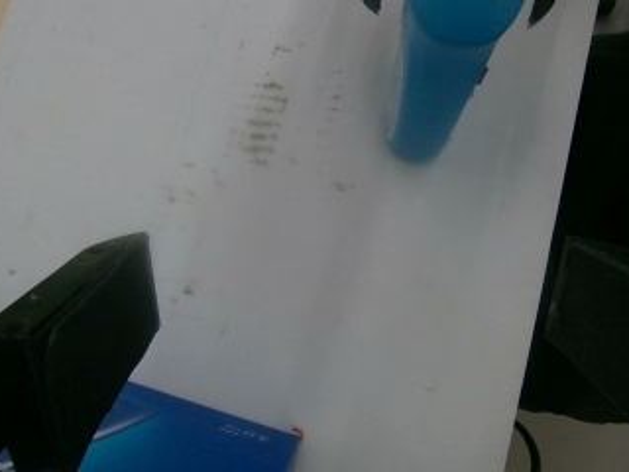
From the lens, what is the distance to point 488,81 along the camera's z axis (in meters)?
0.339

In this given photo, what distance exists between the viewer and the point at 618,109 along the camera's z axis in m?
0.420

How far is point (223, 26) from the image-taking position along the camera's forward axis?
0.367 metres

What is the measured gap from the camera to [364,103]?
1.133 ft

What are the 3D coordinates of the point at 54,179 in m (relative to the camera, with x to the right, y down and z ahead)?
(-0.223, -0.048, 0.360)

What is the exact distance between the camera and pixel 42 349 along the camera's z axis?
5.9cm

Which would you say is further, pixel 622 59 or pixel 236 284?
pixel 622 59

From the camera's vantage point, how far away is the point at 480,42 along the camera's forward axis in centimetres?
18.7

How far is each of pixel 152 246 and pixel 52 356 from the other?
29.7cm

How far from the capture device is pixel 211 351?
0.326 m

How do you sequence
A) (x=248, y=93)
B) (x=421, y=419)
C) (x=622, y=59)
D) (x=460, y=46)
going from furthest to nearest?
(x=622, y=59) → (x=248, y=93) → (x=421, y=419) → (x=460, y=46)

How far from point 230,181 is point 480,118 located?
204 mm

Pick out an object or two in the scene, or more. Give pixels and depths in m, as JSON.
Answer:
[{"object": "box", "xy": [189, 439], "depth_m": 0.264}]

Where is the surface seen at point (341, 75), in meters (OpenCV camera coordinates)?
(0.022, -0.132, 0.350)

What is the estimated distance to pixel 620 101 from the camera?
16.54 inches

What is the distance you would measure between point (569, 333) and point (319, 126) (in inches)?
11.23

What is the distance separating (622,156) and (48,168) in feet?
1.763

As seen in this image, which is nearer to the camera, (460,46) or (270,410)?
(460,46)
